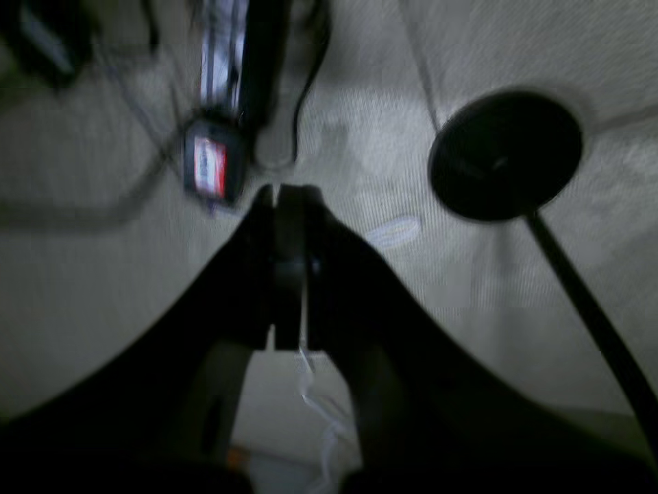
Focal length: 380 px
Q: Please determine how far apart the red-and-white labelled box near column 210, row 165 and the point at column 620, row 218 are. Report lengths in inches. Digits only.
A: 27.0
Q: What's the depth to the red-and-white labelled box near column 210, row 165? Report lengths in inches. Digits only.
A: 22.9
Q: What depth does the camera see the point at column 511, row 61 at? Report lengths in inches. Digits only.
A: 21.1
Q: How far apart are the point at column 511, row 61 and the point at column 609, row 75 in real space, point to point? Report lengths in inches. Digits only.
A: 5.2
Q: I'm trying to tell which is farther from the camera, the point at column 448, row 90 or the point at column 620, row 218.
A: point at column 620, row 218
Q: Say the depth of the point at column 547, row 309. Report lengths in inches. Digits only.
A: 32.1
